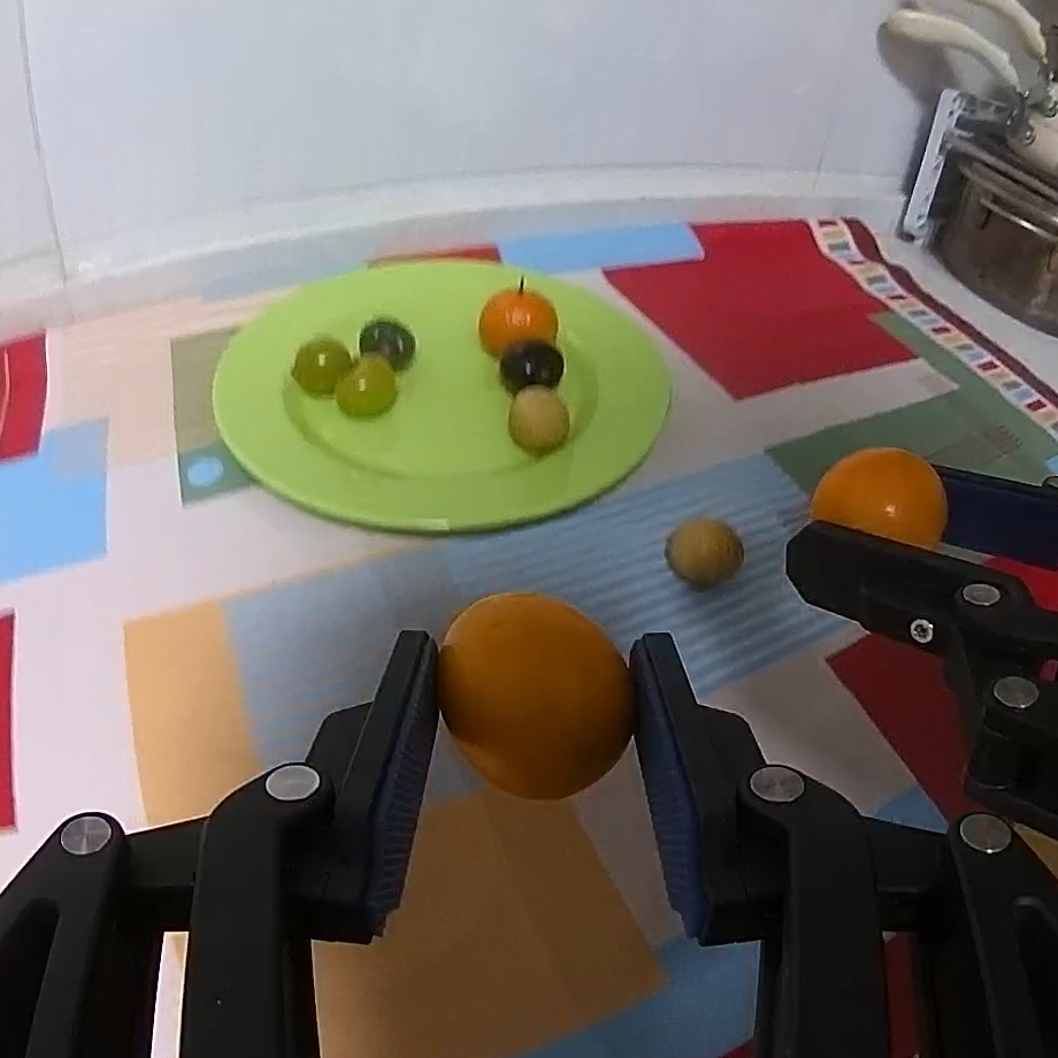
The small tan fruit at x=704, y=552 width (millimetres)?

29 millimetres

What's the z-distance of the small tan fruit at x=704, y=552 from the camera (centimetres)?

25.8 centimetres

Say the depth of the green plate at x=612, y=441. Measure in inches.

12.2 inches

